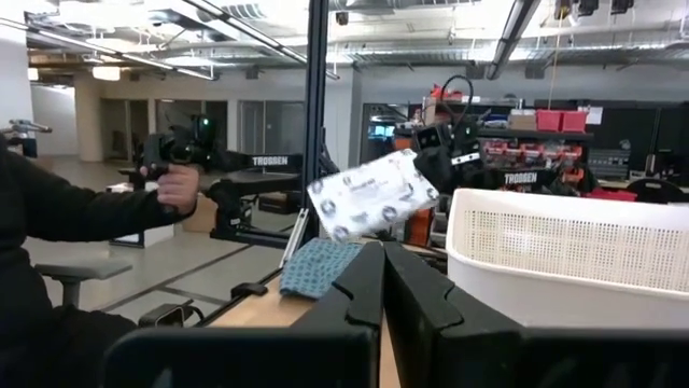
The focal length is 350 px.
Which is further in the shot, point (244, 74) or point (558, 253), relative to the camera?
point (244, 74)

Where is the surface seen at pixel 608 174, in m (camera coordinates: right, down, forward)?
(2.418, -0.187, 3.177)

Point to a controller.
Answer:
[157,149]

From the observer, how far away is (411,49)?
4104mm

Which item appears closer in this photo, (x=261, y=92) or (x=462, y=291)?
(x=462, y=291)

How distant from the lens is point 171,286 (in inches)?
87.56

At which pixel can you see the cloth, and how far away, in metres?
[321, 265], 0.603 metres

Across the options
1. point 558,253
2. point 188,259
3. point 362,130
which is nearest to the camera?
point 558,253

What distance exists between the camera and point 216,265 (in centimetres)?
258.4

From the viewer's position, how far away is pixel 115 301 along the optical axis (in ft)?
6.614

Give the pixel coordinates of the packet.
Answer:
(371, 194)

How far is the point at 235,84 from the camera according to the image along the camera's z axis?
183.53 inches

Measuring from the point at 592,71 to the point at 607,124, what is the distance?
710mm

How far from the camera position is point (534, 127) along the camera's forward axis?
1.903 m

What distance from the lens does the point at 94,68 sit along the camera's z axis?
4571mm

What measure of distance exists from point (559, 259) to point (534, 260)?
0.026 metres

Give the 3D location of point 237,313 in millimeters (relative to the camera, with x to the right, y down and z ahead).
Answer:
(-163, 178, 521)

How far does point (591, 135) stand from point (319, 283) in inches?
74.09

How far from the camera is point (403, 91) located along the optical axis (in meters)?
4.437

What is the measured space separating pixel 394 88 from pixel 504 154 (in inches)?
107.95
